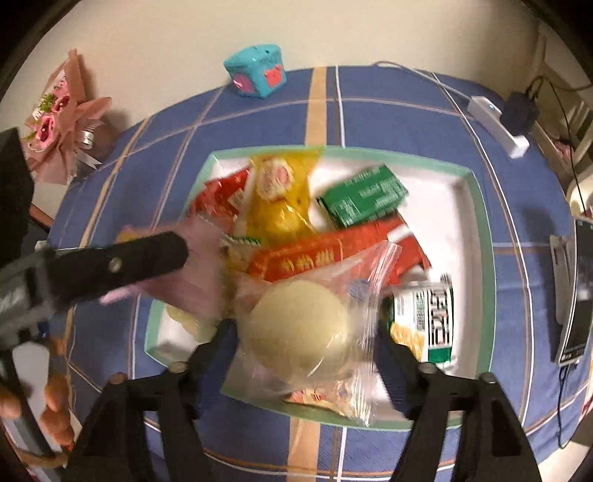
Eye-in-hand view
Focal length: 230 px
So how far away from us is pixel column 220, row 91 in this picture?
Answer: The depth of pixel column 220, row 91 is 36.1 centimeters.
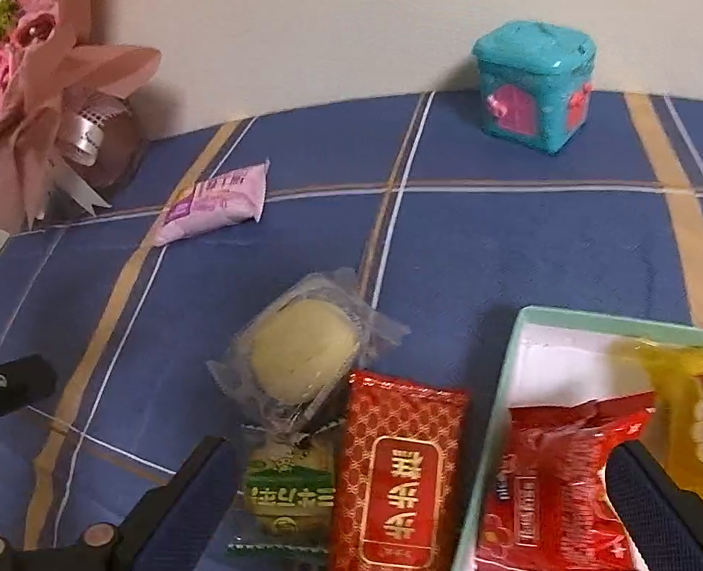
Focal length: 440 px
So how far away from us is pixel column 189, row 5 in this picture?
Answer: The depth of pixel column 189, row 5 is 39.5 centimeters.
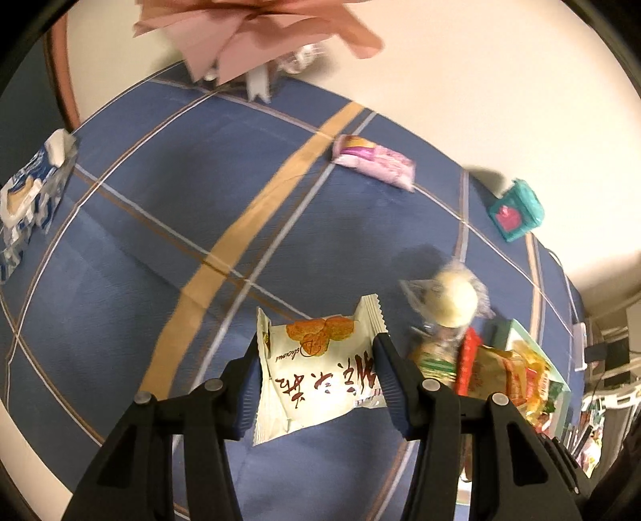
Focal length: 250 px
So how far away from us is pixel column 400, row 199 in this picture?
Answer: The depth of pixel column 400, row 199 is 28.9 centimeters.
